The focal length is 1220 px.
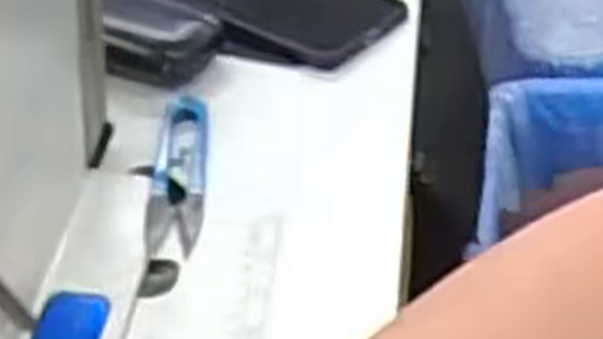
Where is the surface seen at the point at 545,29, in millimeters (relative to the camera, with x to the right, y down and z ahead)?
(238, -136, 1171)

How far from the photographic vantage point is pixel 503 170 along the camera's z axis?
2.970 feet

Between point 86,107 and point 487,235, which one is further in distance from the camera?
point 487,235

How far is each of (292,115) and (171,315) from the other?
142 millimetres

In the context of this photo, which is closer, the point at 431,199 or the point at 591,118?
the point at 431,199

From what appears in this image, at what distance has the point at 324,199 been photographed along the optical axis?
58.0 centimetres

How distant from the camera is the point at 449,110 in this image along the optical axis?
646 mm

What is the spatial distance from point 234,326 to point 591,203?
0.645 ft

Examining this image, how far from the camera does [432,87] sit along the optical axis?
654mm

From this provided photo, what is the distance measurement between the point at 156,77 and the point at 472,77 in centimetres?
17.3

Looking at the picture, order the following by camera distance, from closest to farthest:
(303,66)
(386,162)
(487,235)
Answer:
(386,162)
(303,66)
(487,235)

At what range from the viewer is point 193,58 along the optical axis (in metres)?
0.67

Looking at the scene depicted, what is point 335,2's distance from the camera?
703 mm

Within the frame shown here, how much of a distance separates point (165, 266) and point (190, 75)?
0.14 m

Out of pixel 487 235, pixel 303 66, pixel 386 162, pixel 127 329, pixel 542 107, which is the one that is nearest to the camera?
pixel 127 329

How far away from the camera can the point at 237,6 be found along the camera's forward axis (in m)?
0.71

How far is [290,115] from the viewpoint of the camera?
62.8 centimetres

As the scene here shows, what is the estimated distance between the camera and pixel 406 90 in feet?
2.09

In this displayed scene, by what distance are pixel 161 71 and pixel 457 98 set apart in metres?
0.16

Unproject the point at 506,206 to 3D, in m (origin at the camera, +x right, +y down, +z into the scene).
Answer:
(0.149, 0.028, 0.884)

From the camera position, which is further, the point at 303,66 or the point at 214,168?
the point at 303,66

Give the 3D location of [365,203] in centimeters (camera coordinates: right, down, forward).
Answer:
(3.1, 1.7, 59.1)

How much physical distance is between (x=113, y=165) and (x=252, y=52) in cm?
11.2
